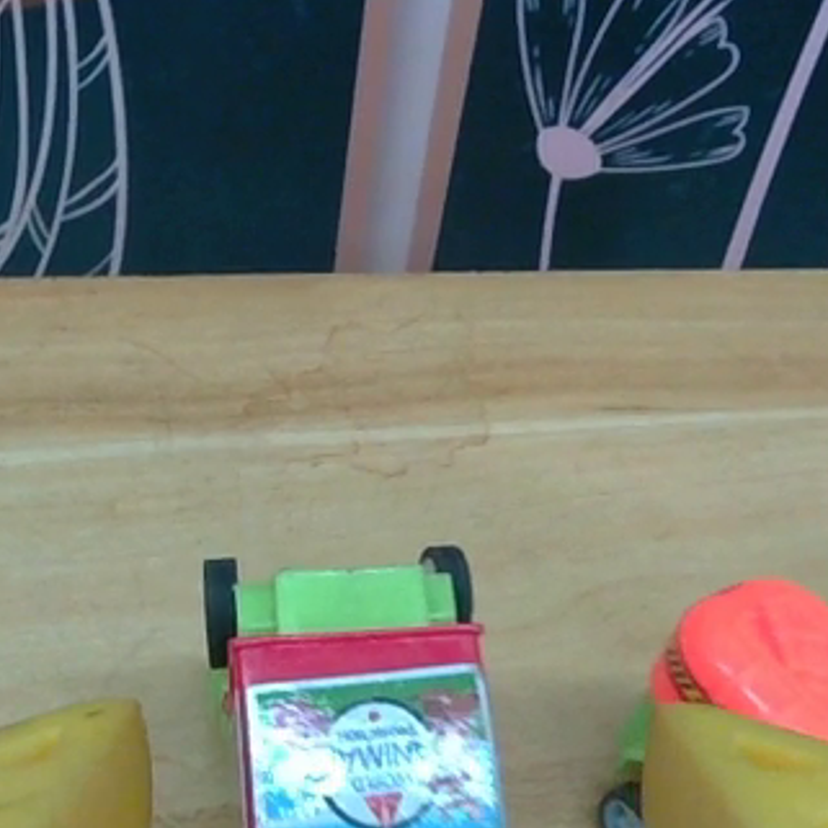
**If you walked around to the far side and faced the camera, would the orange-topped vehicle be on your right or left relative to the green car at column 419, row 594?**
left

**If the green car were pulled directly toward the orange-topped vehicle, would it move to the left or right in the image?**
right

